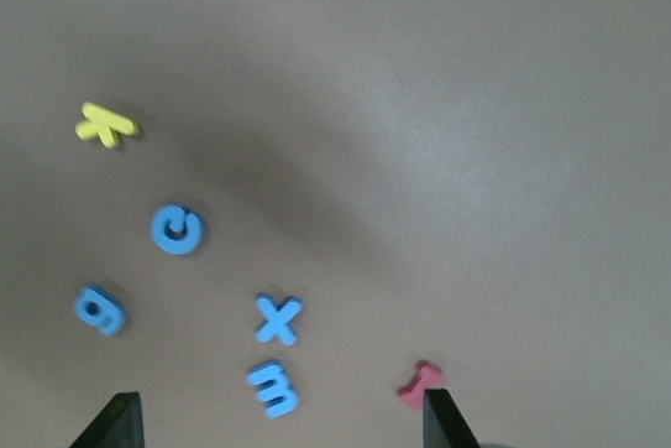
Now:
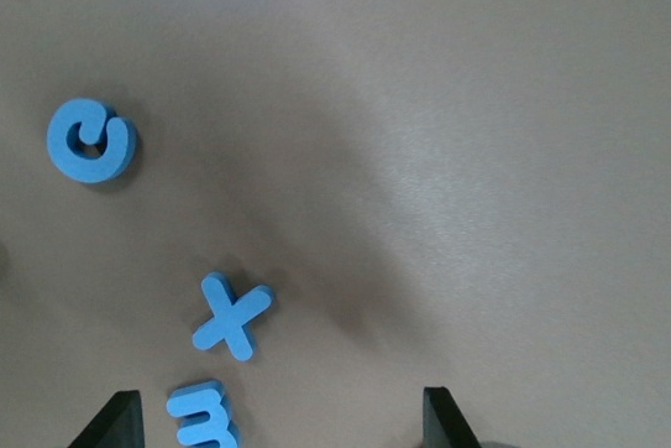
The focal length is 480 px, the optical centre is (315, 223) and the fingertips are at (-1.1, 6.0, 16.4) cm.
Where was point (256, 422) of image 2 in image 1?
[305, 381]
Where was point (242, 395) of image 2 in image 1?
[294, 366]
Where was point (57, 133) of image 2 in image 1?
[157, 228]
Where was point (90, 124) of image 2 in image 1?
[175, 219]
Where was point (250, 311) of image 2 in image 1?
[289, 314]
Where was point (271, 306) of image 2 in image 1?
[301, 309]
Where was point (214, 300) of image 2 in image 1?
[266, 311]
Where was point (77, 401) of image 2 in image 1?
[192, 385]
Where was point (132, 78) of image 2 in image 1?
[195, 187]
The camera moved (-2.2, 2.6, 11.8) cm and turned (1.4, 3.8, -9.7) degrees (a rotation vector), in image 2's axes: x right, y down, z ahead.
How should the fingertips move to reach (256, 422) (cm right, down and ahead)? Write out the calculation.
Match in image 1: (305, 381)
Lens distortion: small
Corrected for the turn = (305, 381) rotated by (-1.4, -3.8, 9.7) degrees = (245, 388)
Shift in y = 388 - 422 = -34 px
Pixels from centre = 388 - 223 = 165 px
Depth = (focal length · move down - pixels from centre · move ahead) / shift = (480 · 2.6 - 165 · 11.8) / (-34) = (1248 - 1947) / (-34) = -699 / (-34) = 20.6 cm
Right of the camera = (x - centre x) · depth / focal length = (256 - 315) · 20.6 / 480 = -2.5 cm
Down from the camera = (y - centre y) · depth / focal length = (422 - 223) · 20.6 / 480 = 8.5 cm
From the fingertips = (right, down, depth) - fingertips = (-2.5, 8.5, 20.6) - (-1.1, 6.0, 16.4) = (-1.4, 2.5, 4.2) cm
Is that point where the fingertips would close? no
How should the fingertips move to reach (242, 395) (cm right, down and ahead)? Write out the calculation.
Match in image 1: (294, 366)
Lens distortion: small
Corrected for the turn = (294, 366) rotated by (-1.4, -3.8, 9.7) degrees = (237, 371)
Shift in y = 371 - 395 = -24 px
Pixels from centre = 371 - 223 = 148 px
Depth = (focal length · move down - pixels from centre · move ahead) / shift = (480 · 2.6 - 148 · 11.8) / (-24) = (1248 - 1746.4) / (-24) = -498.4 / (-24) = 20.8 cm
Right of the camera = (x - centre x) · depth / focal length = (242 - 315) · 20.8 / 480 = -3.2 cm
Down from the camera = (y - centre y) · depth / focal length = (395 - 223) · 20.8 / 480 = 7.5 cm
From the fingertips = (right, down, depth) - fingertips = (-3.2, 7.5, 20.8) - (-1.1, 6.0, 16.4) = (-2.1, 1.5, 4.4) cm
Is that point where the fingertips would close? no
